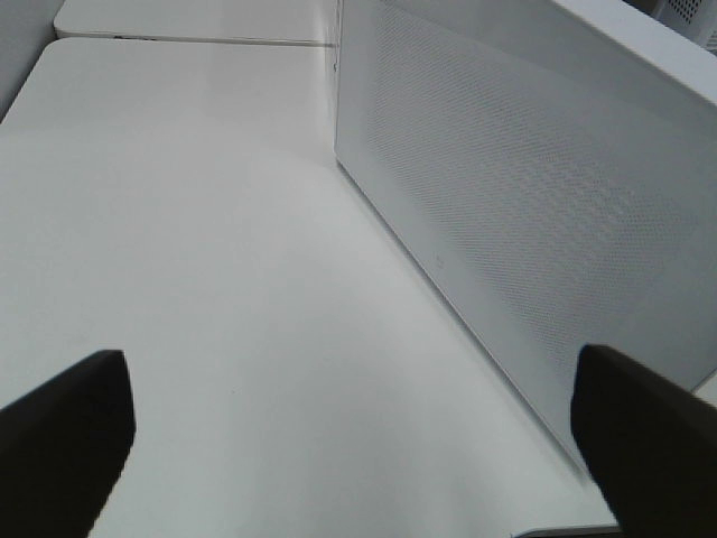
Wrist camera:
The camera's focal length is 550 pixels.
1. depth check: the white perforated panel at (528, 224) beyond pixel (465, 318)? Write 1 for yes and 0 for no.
0
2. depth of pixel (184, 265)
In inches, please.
17.8 in.
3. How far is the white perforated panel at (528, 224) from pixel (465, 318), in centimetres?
12.5 cm.
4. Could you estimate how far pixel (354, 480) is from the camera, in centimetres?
34.6 cm.
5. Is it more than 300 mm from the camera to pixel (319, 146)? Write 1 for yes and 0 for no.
1
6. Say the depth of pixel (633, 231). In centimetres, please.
26.0 cm.
